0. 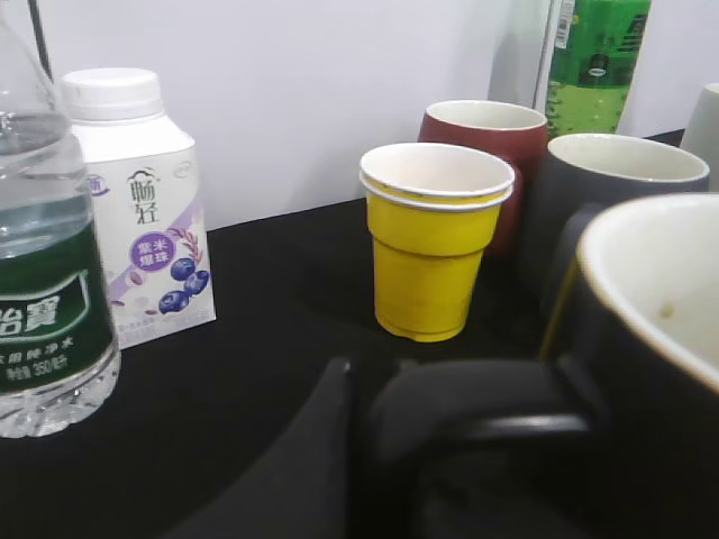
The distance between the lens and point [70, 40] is 0.301 m.
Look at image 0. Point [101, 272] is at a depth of 0.219 m.
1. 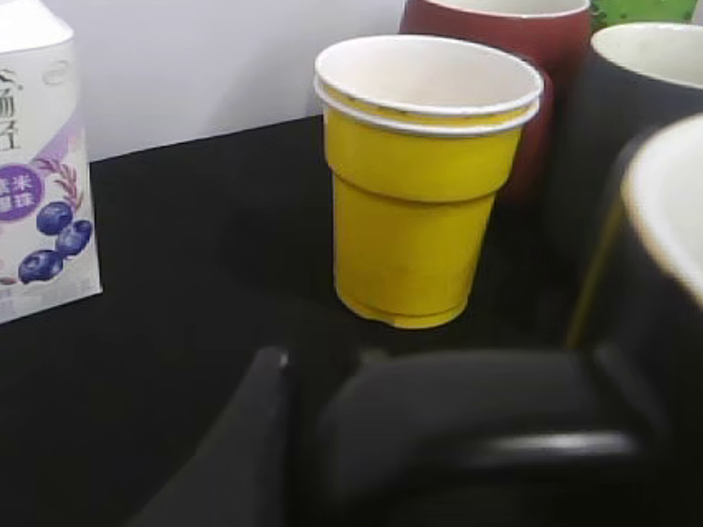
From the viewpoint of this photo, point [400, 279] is 0.274 m away.
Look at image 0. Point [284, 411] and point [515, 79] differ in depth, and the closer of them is point [284, 411].
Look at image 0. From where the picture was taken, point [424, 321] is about 0.273 m away.
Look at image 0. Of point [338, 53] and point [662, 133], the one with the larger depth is point [662, 133].
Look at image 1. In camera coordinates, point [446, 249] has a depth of 0.270 m.
